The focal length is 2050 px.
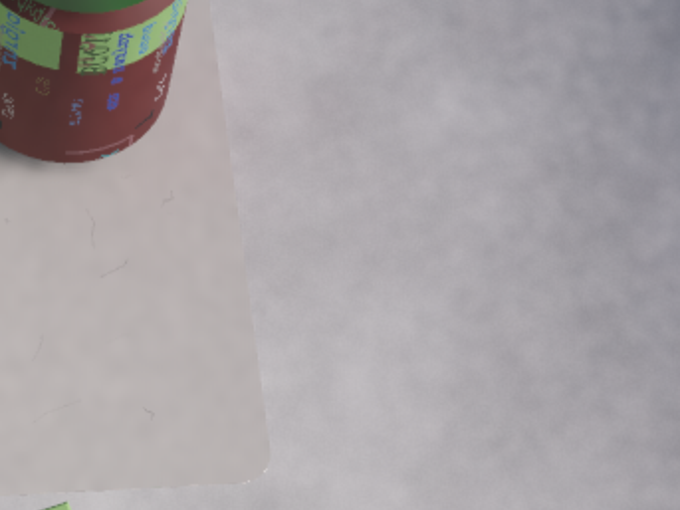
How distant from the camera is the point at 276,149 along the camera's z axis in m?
0.707

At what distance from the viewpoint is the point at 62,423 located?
2.108ft

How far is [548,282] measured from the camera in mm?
702

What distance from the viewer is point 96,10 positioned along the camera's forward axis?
61.1 cm

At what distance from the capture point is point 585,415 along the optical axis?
68.0cm

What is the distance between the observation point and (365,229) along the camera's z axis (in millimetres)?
699

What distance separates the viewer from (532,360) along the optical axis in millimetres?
687
